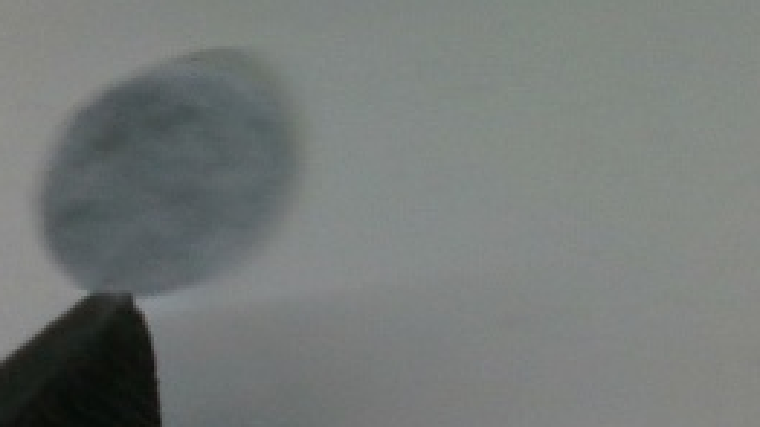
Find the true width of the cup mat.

9.7 centimeters

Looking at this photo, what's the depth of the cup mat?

45.5 centimeters

